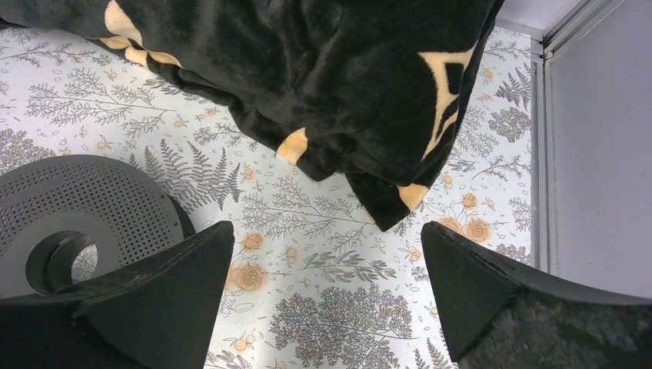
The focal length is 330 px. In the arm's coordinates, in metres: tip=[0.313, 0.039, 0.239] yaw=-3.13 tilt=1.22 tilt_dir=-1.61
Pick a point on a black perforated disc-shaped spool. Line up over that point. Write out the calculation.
Black perforated disc-shaped spool: pixel (75, 197)
Spot straight below the gripper: (302, 275)
Offset right in the image ~ -0.210 m
Offset up in the image ~ 0.059 m
Image right, in the arm's axes = (cos(yaw), sin(yaw)) = (cos(-3.13), sin(-3.13)) = (-1.000, -0.012)
Image up, in the arm's axes = (-sin(yaw), cos(yaw)) = (0.012, -1.000)
Move = offset right * image right + offset up * image up = -0.210 * (-1.000, -0.012) + 0.059 * (0.012, -1.000) = (0.211, -0.056) m
Goal = tip + move = (0.313, 0.039) + (0.211, -0.056) = (0.524, -0.017) m
Length of the move = sqrt(0.211**2 + (-0.056)**2) = 0.218 m
Lined up to begin with (within 0.02 m)? 0.218 >= 0.02, so no
